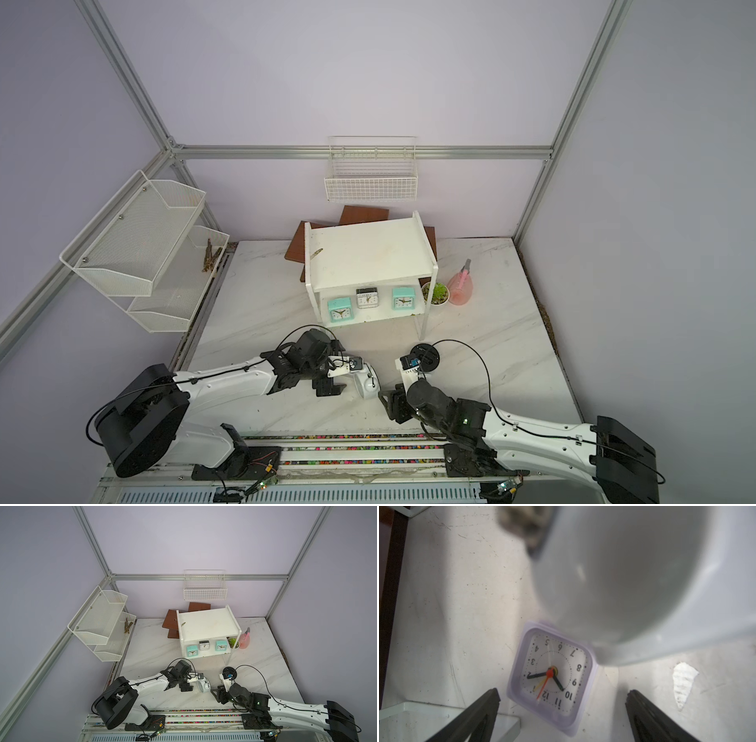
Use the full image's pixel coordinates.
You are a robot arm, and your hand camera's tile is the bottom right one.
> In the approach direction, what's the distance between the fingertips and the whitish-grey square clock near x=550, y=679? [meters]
0.01 m in the pointing direction.
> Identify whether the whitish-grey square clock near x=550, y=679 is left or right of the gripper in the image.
Hmm, left.
